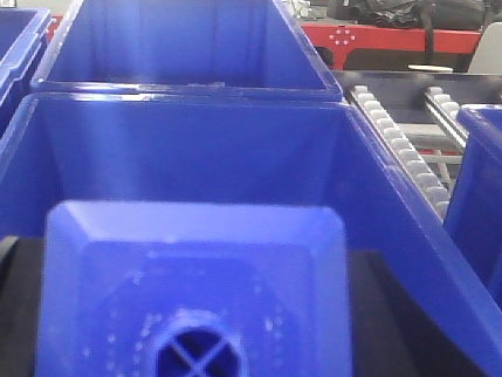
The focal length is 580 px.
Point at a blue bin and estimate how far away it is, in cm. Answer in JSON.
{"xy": [170, 41], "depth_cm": 102.6}
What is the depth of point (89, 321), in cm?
7.9
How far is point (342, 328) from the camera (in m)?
0.080
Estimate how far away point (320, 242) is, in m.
0.082
